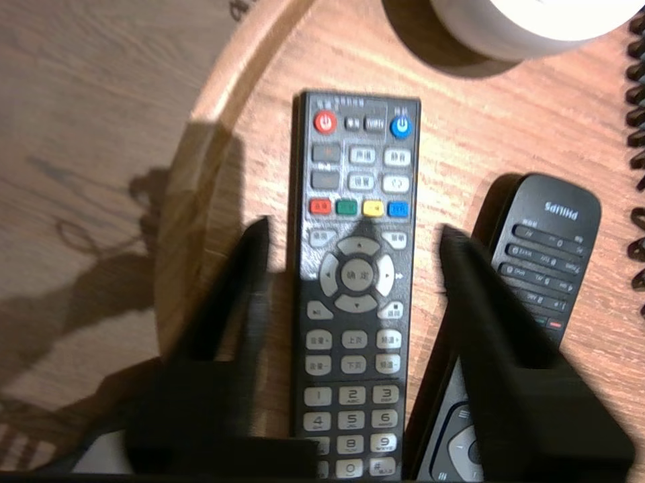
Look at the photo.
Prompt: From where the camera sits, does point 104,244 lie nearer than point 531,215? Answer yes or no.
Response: No.

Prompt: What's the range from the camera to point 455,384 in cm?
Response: 18.7 cm.

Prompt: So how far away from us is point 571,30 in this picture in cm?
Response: 12.6 cm.

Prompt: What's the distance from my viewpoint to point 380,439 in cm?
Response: 17.8 cm.

